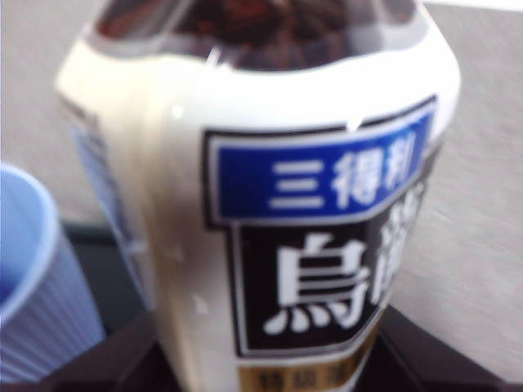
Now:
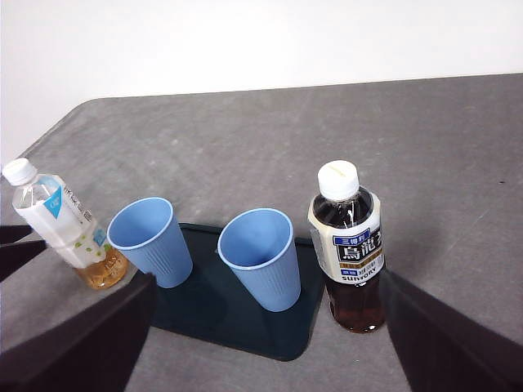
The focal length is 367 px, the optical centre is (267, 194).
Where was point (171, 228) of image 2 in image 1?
out of view
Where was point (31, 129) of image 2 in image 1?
out of view
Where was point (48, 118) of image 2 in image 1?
out of view
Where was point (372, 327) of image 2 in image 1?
out of view
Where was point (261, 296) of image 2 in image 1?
out of view
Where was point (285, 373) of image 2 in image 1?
out of view
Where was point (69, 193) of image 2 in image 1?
out of view
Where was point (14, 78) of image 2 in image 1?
out of view
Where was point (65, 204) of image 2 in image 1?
out of view
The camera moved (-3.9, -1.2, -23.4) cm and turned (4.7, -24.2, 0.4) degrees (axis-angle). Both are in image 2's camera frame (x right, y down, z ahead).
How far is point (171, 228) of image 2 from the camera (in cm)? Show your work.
Match in image 1: out of view, so can't triangulate
Depth ≈ 44.4 cm
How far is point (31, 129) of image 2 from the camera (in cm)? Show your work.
Match in image 1: out of view, so can't triangulate
Depth ≈ 119.4 cm
